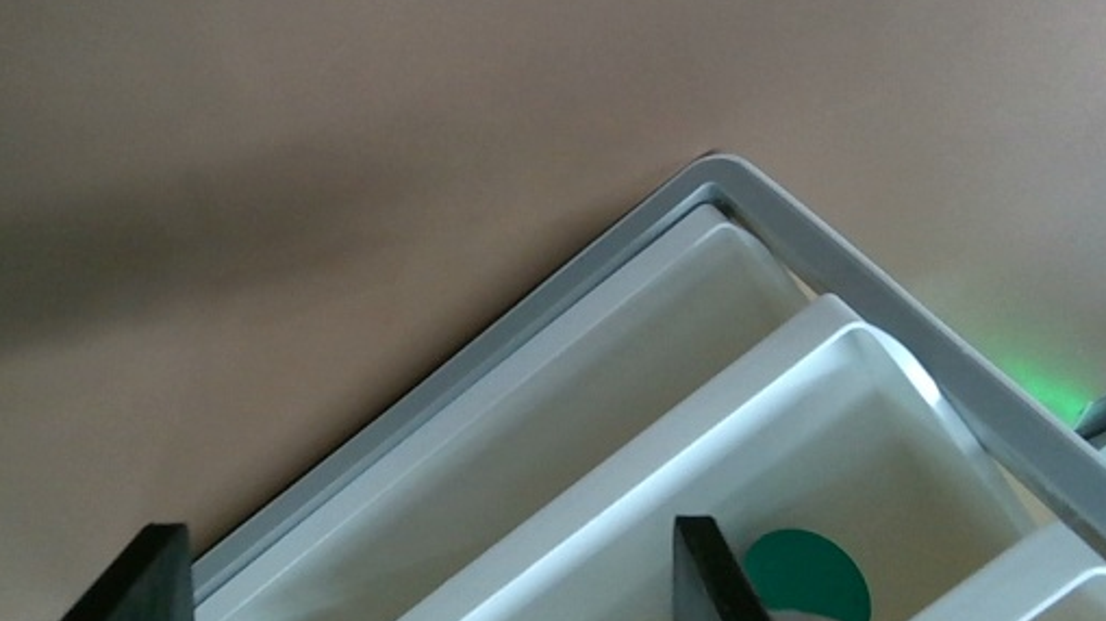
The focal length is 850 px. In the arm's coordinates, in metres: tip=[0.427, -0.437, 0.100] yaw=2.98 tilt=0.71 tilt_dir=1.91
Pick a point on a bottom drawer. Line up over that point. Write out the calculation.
Bottom drawer: at (505, 465)
Spot straight below the gripper: (310, 223)
Gap right in the image ≈ 0.043 m
Gap up in the image ≈ -0.087 m
Image right, in the arm's axes = (cos(yaw), sin(yaw)) = (cos(2.98), sin(2.98)) = (-0.987, 0.161)
Image up, in the arm's axes = (-sin(yaw), cos(yaw)) = (-0.161, -0.987)
Move = gap right × image right + gap up × image up = 0.043 × (-0.987, 0.161) + (-0.087) × (-0.161, -0.987) = (-0.028, 0.093) m
Target = tip + move = (0.427, -0.437) + (-0.028, 0.093) = (0.399, -0.344) m
Distance to move = √((-0.028)² + 0.093²) = 0.097 m
Lined up to begin with (within 0.02 m)? 0.097 ≥ 0.02, so no
